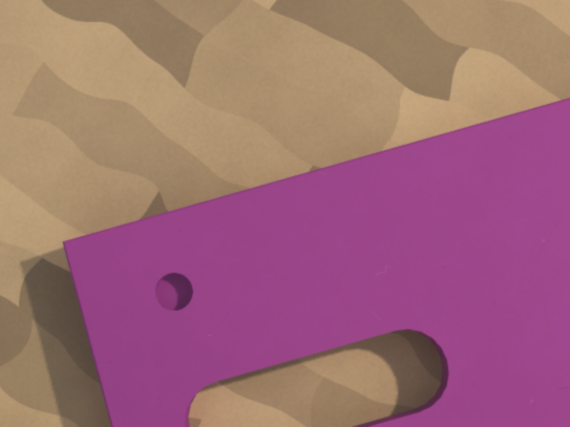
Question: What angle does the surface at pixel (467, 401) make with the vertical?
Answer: 90°

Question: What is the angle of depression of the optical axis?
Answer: 85°

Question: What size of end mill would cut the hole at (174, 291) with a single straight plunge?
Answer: 1 centimetre

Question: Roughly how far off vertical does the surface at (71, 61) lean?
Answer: 90°

